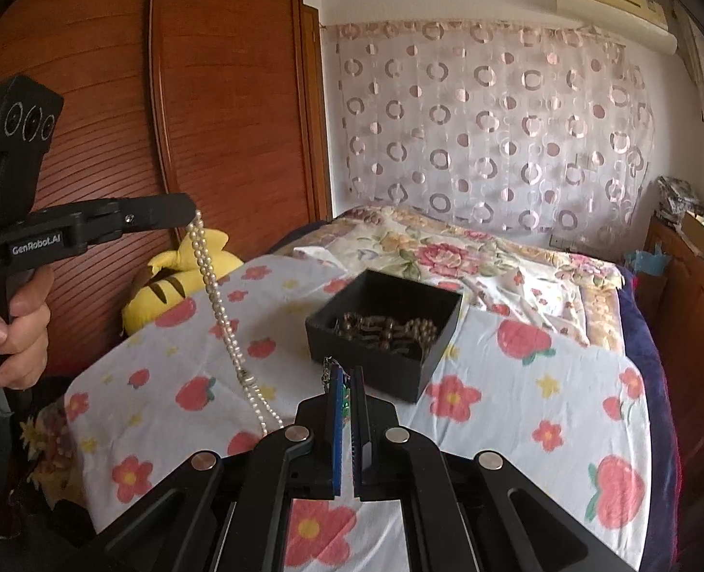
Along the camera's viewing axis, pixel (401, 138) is 194.4 cm out.
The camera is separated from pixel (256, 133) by 102.1 cm.
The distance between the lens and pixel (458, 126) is 170.3 cm.
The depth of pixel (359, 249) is 115.9 cm.
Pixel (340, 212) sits 250.0 cm from the camera.
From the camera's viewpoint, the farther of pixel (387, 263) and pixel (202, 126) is pixel (387, 263).
